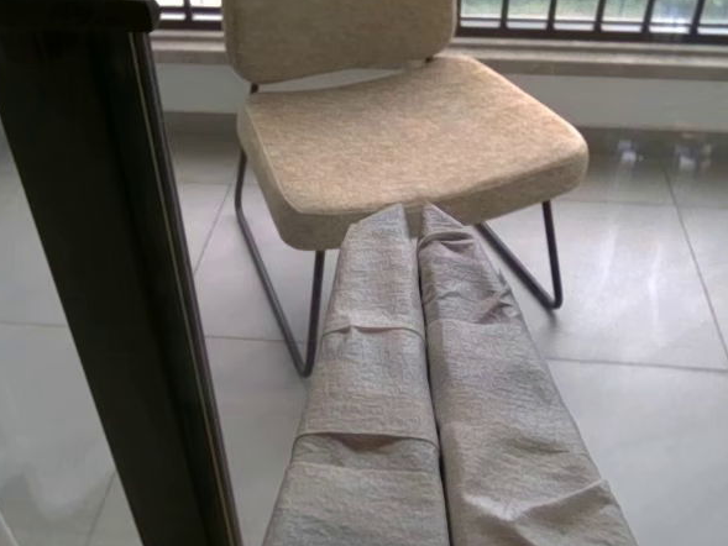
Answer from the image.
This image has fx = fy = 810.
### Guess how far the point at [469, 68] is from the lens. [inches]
72.4 in.

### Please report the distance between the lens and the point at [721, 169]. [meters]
2.130 m.

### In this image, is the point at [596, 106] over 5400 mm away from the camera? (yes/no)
No.

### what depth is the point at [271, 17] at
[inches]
66.6 in.

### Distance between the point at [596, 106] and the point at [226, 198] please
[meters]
1.033 m.

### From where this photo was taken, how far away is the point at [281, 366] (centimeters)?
168.1 cm.

